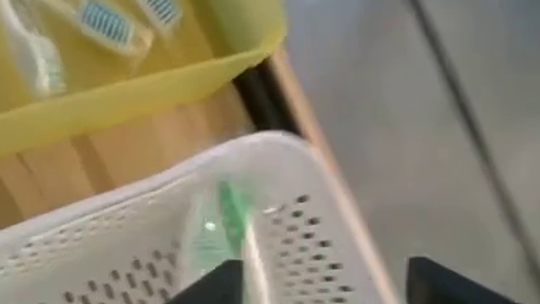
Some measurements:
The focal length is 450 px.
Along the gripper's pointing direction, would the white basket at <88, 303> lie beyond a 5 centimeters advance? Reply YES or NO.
YES
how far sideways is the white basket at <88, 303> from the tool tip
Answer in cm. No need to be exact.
11 centimeters left
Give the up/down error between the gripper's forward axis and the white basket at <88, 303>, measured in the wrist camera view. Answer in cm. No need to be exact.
6 centimeters down
